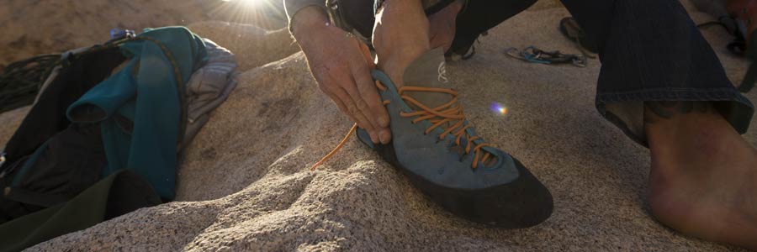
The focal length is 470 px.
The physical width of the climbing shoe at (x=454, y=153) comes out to 8.4 cm.
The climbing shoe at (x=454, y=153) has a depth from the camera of 49.0 cm.
